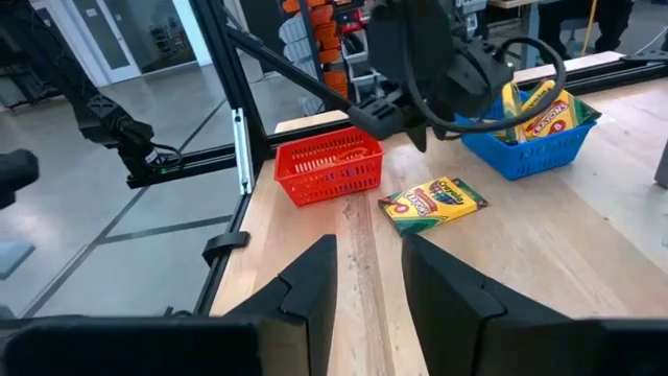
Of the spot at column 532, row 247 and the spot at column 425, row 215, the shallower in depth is the spot at column 532, row 247.
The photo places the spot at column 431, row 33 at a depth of 250 millimetres.
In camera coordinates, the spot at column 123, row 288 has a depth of 1693 millimetres.
